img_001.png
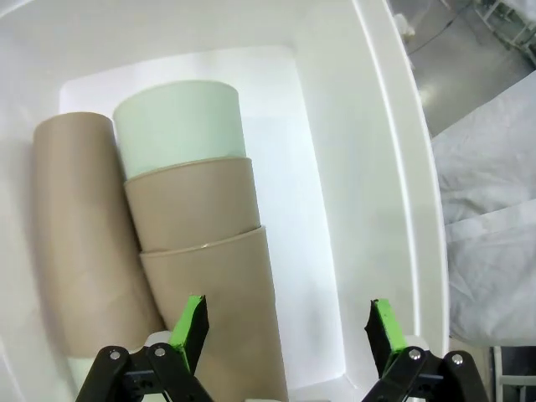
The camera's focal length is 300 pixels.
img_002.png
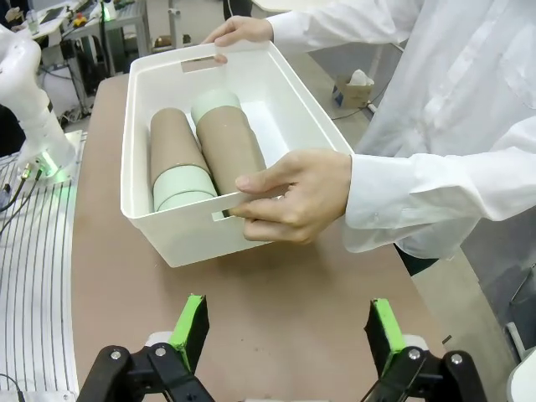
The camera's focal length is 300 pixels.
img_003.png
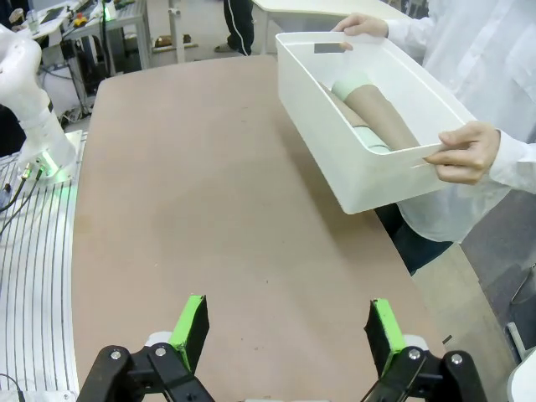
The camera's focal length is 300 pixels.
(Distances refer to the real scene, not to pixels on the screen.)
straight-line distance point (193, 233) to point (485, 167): 48 centimetres
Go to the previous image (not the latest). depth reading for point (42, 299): 55 centimetres
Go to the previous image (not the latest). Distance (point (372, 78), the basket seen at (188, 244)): 261 centimetres
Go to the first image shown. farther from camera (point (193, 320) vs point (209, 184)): point (209, 184)
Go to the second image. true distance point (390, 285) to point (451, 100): 35 centimetres
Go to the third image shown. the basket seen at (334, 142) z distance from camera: 41 centimetres
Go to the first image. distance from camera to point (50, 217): 14 centimetres
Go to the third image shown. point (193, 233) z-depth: 53 centimetres
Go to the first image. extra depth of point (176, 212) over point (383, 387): 7 centimetres
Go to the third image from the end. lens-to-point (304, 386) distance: 26 centimetres
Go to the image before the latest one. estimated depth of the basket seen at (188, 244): 35 centimetres
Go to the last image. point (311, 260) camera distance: 52 centimetres
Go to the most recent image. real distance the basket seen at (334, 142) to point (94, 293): 47 centimetres
